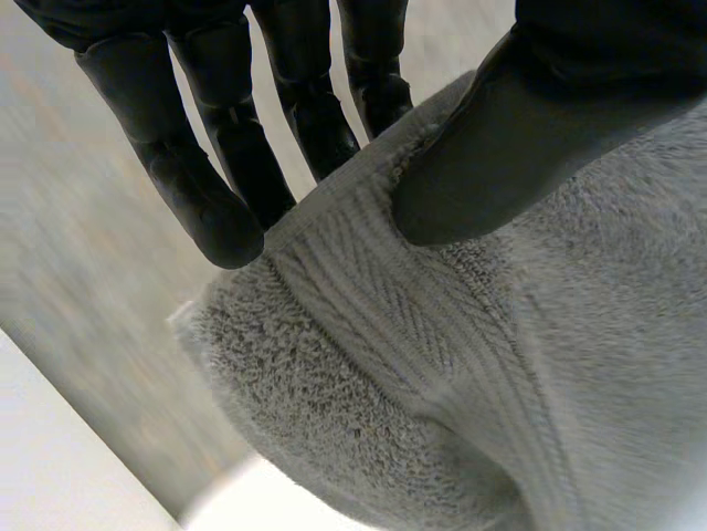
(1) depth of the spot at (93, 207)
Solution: I'd say 60.8 centimetres.
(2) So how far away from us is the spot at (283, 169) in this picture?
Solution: Roughly 67.0 centimetres from the viewpoint.
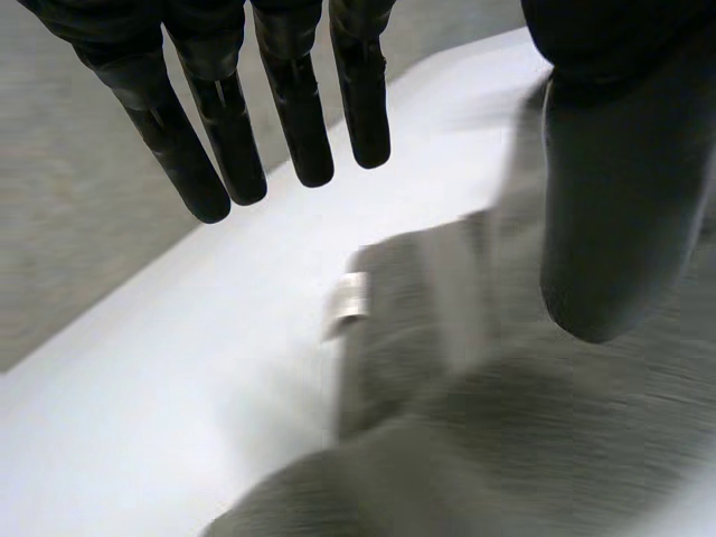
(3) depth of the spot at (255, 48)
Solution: I'd say 73.1 centimetres.
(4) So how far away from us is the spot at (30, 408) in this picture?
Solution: Roughly 47.9 centimetres from the viewpoint.
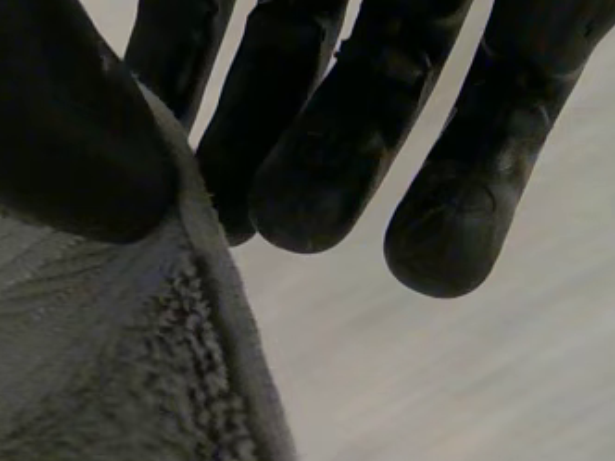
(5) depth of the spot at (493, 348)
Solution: I'd say 53.7 centimetres.
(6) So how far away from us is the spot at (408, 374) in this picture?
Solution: Roughly 55.4 centimetres from the viewpoint.
